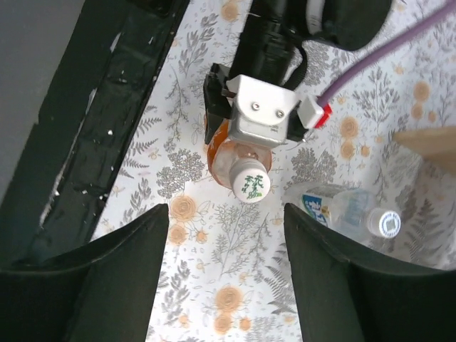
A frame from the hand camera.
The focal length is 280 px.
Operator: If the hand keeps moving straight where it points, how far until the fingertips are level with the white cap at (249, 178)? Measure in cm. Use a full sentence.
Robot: The along-axis distance from the fingertips to the white cap at (249, 178) works out to 5.1 cm.
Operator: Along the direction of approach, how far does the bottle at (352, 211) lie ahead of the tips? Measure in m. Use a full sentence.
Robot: The along-axis distance from the fingertips to the bottle at (352, 211) works out to 0.098 m.
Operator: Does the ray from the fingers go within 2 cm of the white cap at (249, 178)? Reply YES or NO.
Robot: NO.
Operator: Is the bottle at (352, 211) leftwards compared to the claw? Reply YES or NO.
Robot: NO.
